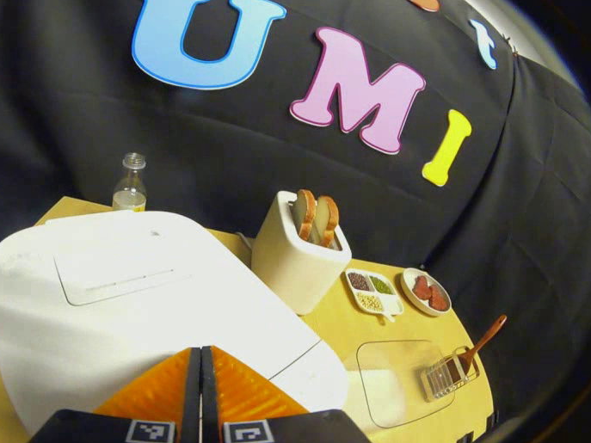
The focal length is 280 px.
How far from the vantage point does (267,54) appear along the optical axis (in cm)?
50.1

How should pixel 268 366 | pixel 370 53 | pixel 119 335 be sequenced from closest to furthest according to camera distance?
pixel 119 335 → pixel 268 366 → pixel 370 53

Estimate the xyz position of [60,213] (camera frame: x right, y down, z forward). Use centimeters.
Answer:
(-48.5, -2.2, 42.3)

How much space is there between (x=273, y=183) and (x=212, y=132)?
0.20 m

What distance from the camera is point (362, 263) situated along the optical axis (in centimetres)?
77.8

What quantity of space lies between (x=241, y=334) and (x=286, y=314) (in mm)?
50

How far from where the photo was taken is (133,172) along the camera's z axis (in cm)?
40.1

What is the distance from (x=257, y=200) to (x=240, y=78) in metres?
0.33

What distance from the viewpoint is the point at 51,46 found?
11.29 inches

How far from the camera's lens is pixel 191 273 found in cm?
22.3

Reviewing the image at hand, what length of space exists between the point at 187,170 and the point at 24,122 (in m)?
0.42

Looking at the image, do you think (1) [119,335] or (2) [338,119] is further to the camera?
(2) [338,119]

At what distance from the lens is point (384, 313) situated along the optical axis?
586mm

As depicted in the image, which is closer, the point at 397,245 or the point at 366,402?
the point at 366,402

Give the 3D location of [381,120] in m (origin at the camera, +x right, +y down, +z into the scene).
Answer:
(0.242, -0.282, 0.649)

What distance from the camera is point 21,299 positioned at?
0.376 feet

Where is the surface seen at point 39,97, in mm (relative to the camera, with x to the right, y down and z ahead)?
(-504, -321, 334)

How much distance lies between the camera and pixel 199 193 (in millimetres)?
609

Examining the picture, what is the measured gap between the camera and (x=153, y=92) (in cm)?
45.7

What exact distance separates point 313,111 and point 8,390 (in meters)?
0.70

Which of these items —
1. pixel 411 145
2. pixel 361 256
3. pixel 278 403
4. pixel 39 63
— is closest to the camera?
pixel 278 403

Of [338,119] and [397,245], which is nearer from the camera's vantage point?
[338,119]
